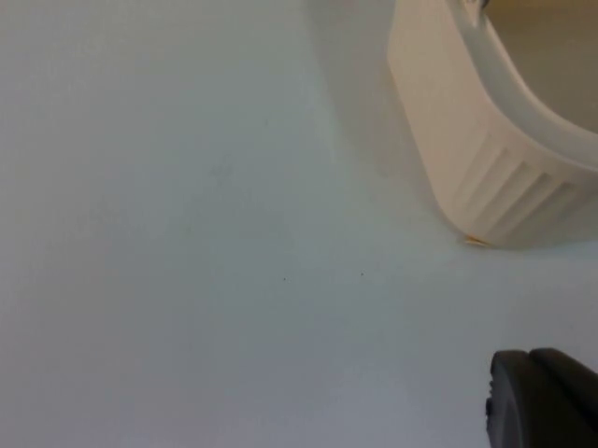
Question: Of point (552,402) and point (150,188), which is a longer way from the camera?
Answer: Point (150,188).

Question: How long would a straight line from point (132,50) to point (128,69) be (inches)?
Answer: 0.7 inches.

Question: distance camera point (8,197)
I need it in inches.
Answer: 15.5 inches.

